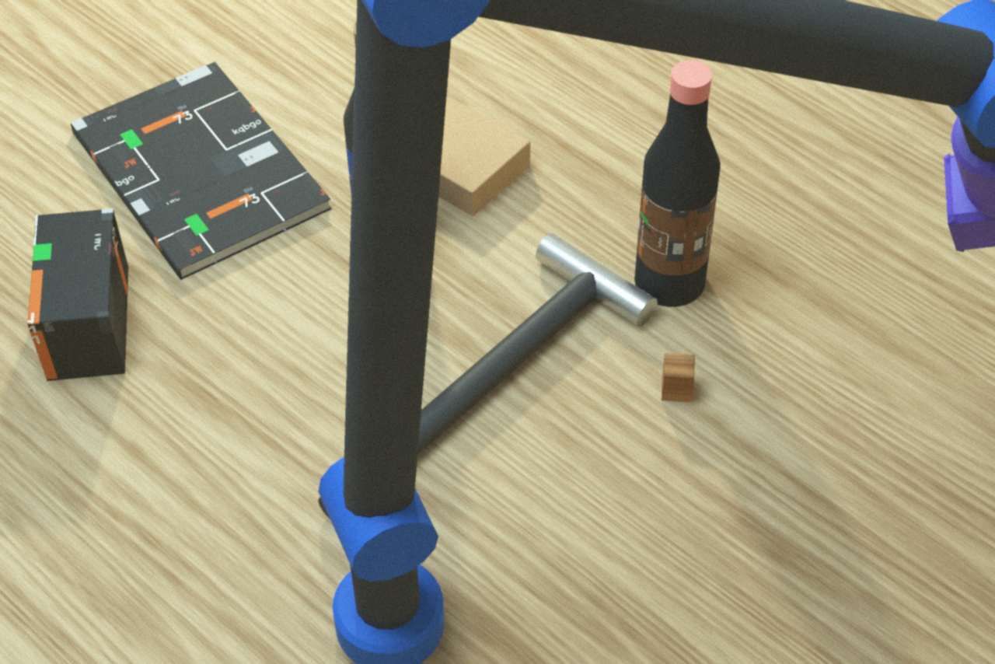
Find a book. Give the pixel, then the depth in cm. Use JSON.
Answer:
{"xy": [200, 169], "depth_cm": 150.6}

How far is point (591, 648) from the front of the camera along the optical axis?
121.4 centimetres

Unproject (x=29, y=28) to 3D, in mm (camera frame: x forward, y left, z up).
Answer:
(1650, 455, 295)

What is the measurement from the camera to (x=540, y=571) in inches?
49.39

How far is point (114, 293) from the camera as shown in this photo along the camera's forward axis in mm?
1360

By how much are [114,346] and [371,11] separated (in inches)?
25.85

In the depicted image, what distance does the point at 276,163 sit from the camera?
4.954 feet

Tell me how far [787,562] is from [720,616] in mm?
69

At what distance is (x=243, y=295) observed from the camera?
1429 millimetres

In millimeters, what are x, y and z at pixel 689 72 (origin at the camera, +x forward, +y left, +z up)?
(1259, -142, 192)

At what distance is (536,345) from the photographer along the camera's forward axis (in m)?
1.371

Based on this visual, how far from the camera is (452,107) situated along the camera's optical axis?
5.015 feet

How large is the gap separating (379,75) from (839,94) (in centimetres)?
85.8

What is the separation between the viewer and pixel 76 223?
1.383 metres

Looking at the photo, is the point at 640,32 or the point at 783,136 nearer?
the point at 640,32

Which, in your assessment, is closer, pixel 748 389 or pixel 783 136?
pixel 748 389

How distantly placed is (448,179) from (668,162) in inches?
9.58

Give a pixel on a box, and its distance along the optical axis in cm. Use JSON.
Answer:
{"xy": [78, 295], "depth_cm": 133.4}
